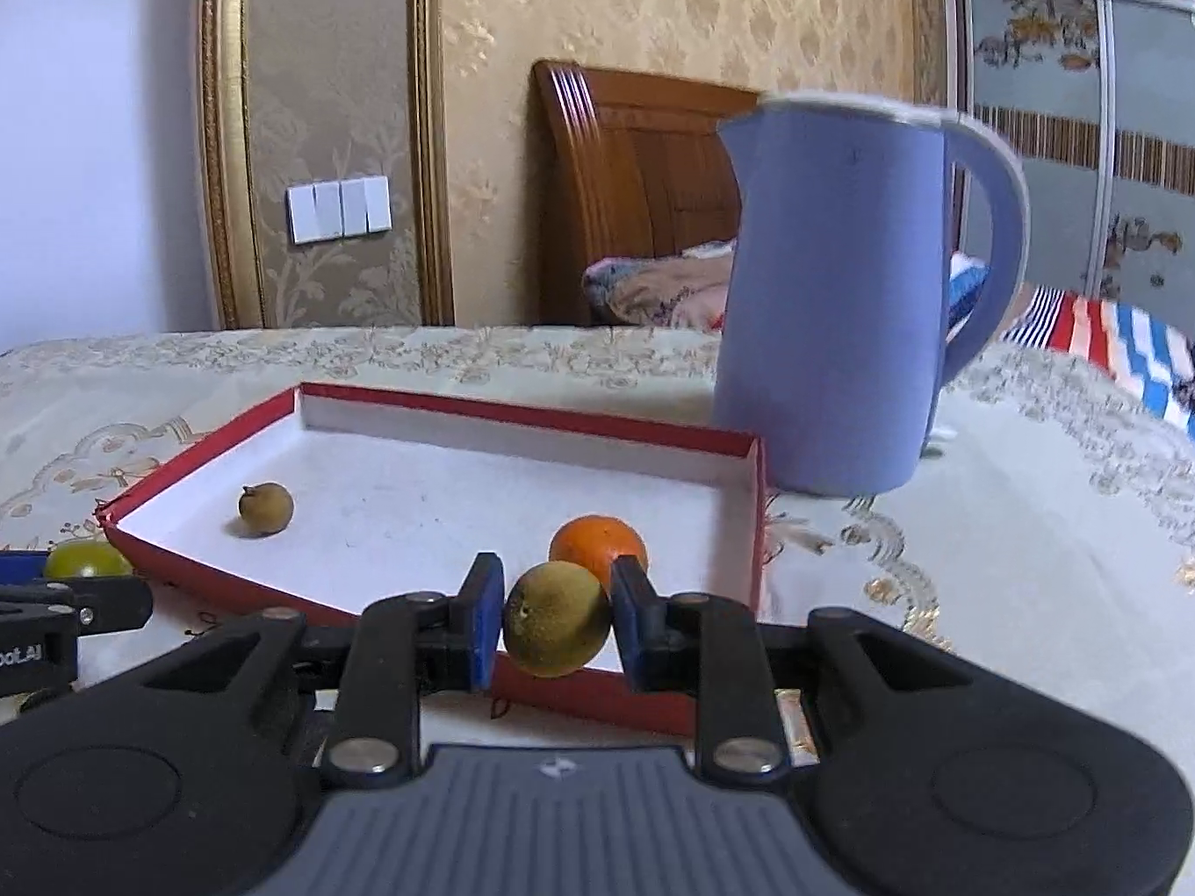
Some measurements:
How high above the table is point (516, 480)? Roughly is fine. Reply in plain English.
Point (516, 480) is 0mm above the table.
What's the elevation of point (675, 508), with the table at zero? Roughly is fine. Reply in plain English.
Measured up from the table, point (675, 508) is at 0mm.
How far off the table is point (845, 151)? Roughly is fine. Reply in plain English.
Measured up from the table, point (845, 151) is at 200mm.
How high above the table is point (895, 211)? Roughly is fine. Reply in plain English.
Relative to the table, the height of point (895, 211) is 170mm.
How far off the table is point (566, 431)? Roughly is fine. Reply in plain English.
Relative to the table, the height of point (566, 431) is 25mm.
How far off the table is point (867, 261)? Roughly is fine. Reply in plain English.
Measured up from the table, point (867, 261) is at 140mm.
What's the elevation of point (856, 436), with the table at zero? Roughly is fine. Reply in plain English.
Point (856, 436) is 37mm above the table.
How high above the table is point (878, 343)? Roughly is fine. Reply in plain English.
Relative to the table, the height of point (878, 343) is 93mm.
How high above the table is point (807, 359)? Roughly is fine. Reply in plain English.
Point (807, 359) is 79mm above the table.
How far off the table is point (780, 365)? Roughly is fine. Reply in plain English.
Relative to the table, the height of point (780, 365) is 71mm.
